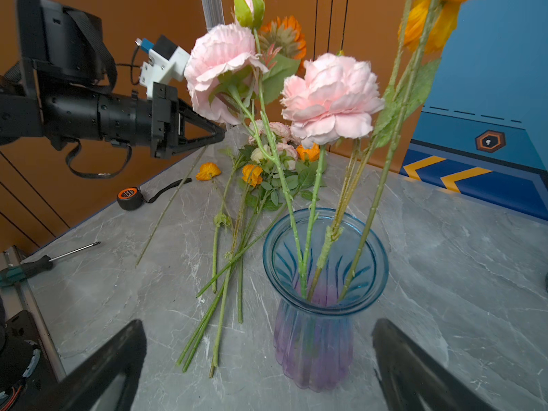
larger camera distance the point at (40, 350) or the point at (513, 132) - The point at (513, 132).
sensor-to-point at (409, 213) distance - 52.2 centimetres.
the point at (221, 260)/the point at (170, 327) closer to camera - The point at (170, 327).
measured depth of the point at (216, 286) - 42.0 centimetres.
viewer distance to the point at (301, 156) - 64.7 centimetres.
